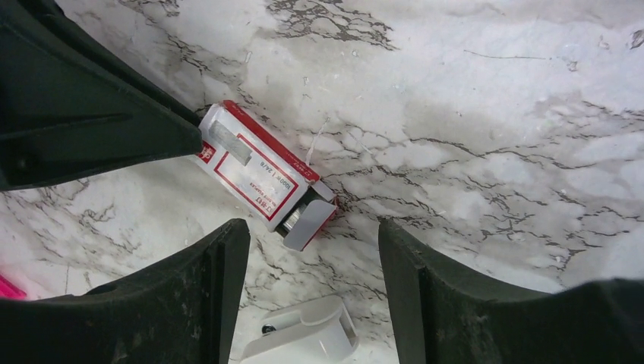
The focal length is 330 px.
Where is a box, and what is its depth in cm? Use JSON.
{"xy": [244, 158], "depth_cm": 17.7}
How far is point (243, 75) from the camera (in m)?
0.184
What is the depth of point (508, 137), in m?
0.160
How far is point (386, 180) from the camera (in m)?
0.178
